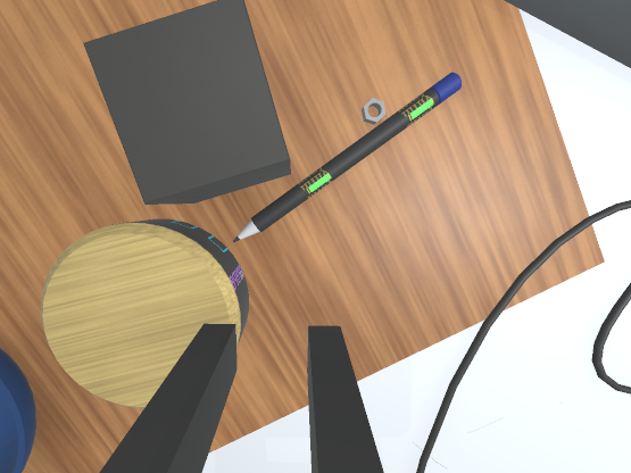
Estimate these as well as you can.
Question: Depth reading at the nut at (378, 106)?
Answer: 5.8 inches

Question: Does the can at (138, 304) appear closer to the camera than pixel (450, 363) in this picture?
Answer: Yes

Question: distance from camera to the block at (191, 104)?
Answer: 3.7 inches

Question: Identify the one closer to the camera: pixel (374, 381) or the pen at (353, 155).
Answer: The pen at (353, 155)

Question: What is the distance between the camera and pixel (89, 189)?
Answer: 5.6 inches

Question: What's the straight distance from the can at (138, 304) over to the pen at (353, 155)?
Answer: 4.5 inches

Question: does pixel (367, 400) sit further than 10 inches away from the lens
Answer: No

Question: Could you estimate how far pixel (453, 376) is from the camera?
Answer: 6.7 inches

